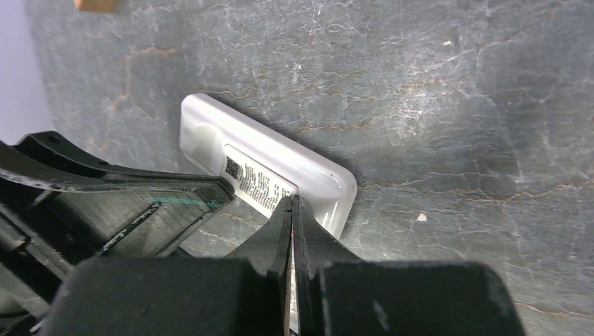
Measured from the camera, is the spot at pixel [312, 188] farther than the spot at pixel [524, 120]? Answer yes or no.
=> Yes.
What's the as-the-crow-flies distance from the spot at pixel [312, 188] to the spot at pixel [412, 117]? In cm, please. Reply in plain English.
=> The distance from the spot at pixel [312, 188] to the spot at pixel [412, 117] is 5.5 cm.
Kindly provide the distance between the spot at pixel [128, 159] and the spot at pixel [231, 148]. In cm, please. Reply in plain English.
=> The distance of the spot at pixel [128, 159] from the spot at pixel [231, 148] is about 20.4 cm.
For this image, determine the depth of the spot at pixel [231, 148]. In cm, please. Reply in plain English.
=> The spot at pixel [231, 148] sits 17.2 cm from the camera.
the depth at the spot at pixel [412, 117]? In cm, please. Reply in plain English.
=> Along the camera's viewing axis, the spot at pixel [412, 117] is 12.9 cm out.
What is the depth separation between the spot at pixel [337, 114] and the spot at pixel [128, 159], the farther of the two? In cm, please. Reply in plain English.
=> Relative to the camera, the spot at pixel [128, 159] is deeper than the spot at pixel [337, 114] by 16.9 cm.
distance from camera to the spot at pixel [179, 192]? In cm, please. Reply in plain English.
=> The spot at pixel [179, 192] has a depth from the camera of 15.9 cm.
